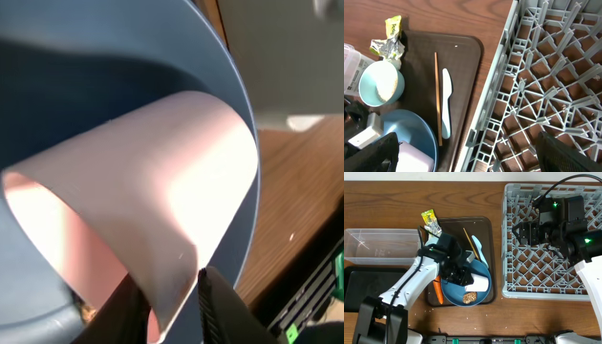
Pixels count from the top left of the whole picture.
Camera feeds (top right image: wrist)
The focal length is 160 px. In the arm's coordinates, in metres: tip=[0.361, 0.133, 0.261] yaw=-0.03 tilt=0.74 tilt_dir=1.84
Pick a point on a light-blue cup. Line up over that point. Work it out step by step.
Light-blue cup: at (382, 83)
Going straight down, the gripper lands at: (500, 135)
Offset right in the picture ≈ -0.323 m
Offset up in the picture ≈ 0.136 m
Picture right, in the arm's axes = (cos(yaw), sin(yaw)) = (cos(-0.03), sin(-0.03)) = (1.000, -0.030)
Picture up, in the arm's axes = (-sin(yaw), cos(yaw)) = (0.030, 1.000)
Move = offset right · picture right + offset up · picture up = -0.323 · (1.000, -0.030) + 0.136 · (0.030, 1.000) = (-0.319, 0.146) m
New position = tip + move = (0.361, 0.133) + (-0.319, 0.146) = (0.042, 0.279) m
Distance to move = √((-0.319)² + 0.146²) = 0.351 m
Already lined up (within 0.02 m)? 0.351 ≥ 0.02, so no
